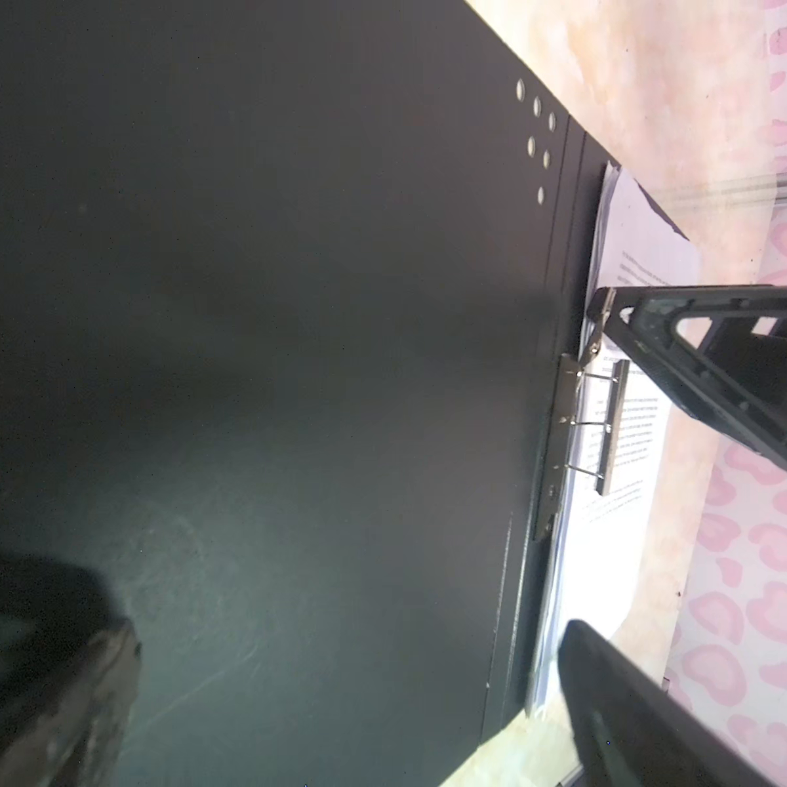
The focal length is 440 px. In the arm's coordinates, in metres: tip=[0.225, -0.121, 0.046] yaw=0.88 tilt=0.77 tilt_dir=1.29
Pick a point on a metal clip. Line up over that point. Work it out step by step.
Metal clip: at (572, 370)
Spot straight below the gripper: (261, 580)
Gap right in the picture ≈ 0.189 m
Gap up in the picture ≈ 0.037 m
Picture right, in the arm's axes = (cos(yaw), sin(yaw)) = (cos(0.88), sin(0.88)) = (0.637, 0.771)
Picture up, in the arm's axes = (-sin(yaw), cos(yaw)) = (-0.771, 0.637)
Move = gap right × picture right + gap up × picture up = 0.189 × (0.637, 0.771) + 0.037 × (-0.771, 0.637) = (0.092, 0.169) m
New position = tip + move = (0.225, -0.121) + (0.092, 0.169) = (0.317, 0.048) m
Distance to move = √(0.092² + 0.169²) = 0.192 m
Lined up to begin with (within 0.02 m)? 0.192 ≥ 0.02, so no
